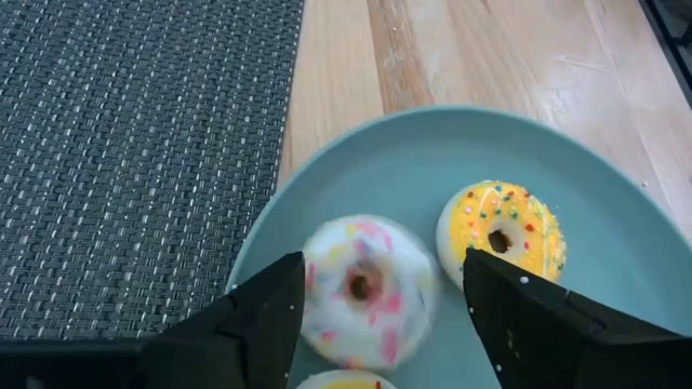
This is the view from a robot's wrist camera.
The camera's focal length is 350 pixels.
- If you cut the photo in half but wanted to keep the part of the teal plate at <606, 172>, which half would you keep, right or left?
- right
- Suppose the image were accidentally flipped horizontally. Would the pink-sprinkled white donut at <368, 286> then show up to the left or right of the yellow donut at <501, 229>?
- right
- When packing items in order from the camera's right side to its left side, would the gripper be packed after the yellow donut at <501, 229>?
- yes
